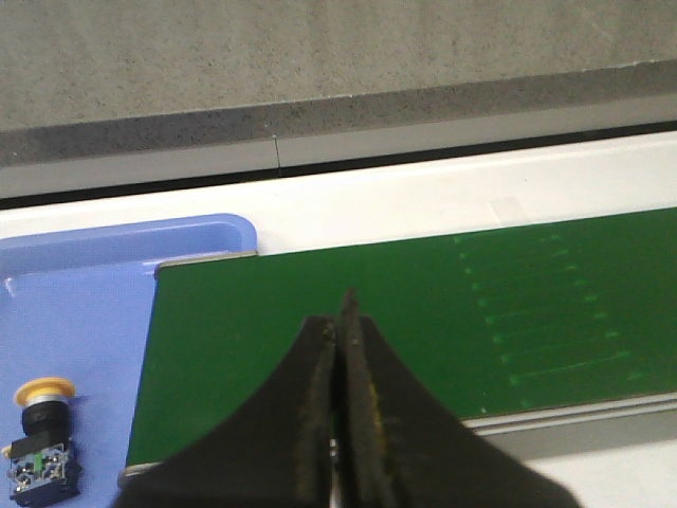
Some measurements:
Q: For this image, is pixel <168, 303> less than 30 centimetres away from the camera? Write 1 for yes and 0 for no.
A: 0
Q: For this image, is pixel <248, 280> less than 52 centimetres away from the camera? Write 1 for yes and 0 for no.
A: 1
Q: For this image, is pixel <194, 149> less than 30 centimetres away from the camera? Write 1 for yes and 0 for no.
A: 0
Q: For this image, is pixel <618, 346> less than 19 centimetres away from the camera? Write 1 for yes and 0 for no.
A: 0
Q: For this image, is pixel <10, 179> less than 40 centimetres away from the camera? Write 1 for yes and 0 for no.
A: 0
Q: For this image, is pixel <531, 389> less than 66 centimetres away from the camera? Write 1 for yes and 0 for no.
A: 1
